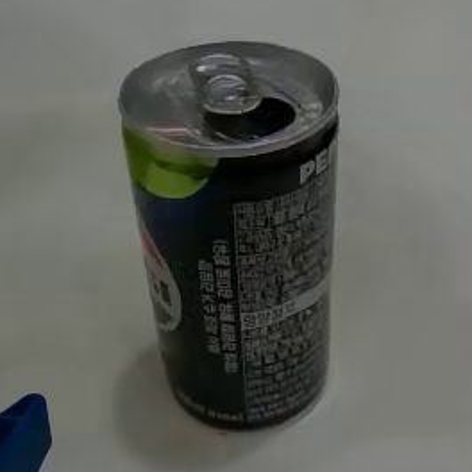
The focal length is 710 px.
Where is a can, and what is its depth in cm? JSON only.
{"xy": [233, 240], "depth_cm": 16.4}
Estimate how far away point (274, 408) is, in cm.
20.6
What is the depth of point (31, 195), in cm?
30.1
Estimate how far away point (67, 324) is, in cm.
24.4
